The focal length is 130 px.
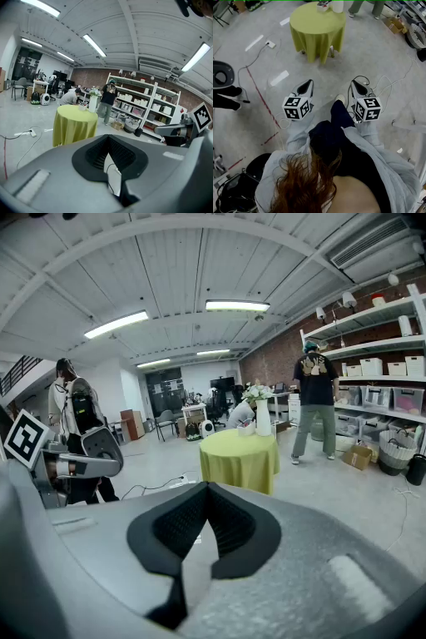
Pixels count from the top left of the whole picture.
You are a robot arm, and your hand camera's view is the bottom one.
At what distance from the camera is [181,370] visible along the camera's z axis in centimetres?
466.8

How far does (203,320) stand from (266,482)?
312.2 centimetres

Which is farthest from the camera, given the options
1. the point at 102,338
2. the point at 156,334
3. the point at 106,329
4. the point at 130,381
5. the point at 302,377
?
the point at 130,381

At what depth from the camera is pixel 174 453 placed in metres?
2.298

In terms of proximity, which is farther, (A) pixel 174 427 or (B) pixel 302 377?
(A) pixel 174 427

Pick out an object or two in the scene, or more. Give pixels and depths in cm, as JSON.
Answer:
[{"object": "person", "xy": [313, 400], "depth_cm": 112.4}]

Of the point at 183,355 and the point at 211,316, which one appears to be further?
the point at 183,355

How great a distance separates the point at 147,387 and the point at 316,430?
5420 mm

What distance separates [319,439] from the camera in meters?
1.754

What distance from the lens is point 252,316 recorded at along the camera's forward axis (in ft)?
7.777

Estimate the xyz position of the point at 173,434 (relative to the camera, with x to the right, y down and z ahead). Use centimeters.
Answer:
(-114.6, 25.6, 355.2)

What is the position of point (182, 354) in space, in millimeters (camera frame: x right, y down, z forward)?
(-1066, -2560, 4035)

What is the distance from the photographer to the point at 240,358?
4.977m

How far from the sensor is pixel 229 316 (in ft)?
7.596

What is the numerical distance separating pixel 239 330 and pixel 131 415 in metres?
4.268

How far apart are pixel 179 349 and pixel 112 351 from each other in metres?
2.213

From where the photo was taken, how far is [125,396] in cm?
346.2

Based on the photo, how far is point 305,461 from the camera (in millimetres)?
1404
